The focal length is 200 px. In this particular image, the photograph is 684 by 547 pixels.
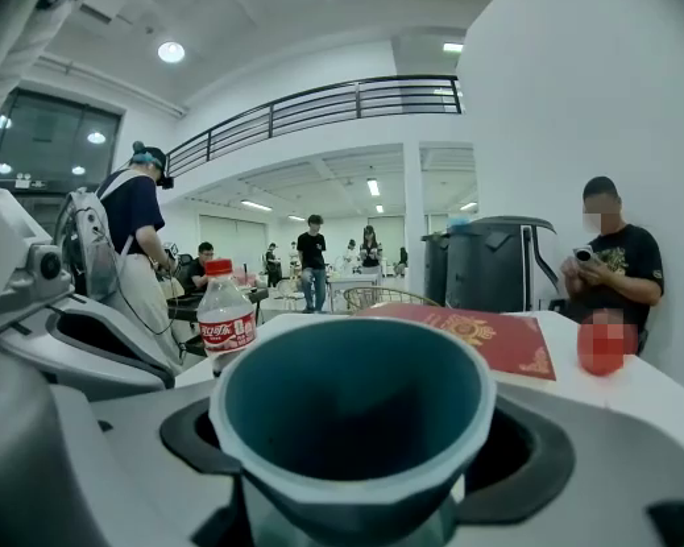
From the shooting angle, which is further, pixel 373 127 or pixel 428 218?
pixel 428 218

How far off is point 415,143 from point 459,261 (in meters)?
2.077

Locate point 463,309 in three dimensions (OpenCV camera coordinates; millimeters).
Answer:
(717, 206, 1054)

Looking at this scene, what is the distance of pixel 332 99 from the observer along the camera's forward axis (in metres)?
2.640

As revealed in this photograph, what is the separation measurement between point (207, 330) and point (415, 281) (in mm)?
2586

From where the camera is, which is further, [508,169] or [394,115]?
[394,115]

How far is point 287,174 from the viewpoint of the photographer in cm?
375.3

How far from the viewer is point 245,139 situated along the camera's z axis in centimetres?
308.4

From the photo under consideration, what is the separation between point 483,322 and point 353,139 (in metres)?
2.985

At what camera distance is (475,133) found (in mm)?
1928

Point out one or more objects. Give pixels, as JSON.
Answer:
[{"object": "cup", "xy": [351, 411]}]

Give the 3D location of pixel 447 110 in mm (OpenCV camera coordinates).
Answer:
(1514, -2433, 2263)

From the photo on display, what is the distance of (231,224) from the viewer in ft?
18.882

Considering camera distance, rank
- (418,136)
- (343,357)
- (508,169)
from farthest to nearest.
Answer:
(418,136), (508,169), (343,357)

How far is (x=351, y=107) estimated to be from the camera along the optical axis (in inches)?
102.37

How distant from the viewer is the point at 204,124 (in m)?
3.266

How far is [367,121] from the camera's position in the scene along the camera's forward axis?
2.427 m

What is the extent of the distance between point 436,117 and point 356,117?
1159 millimetres
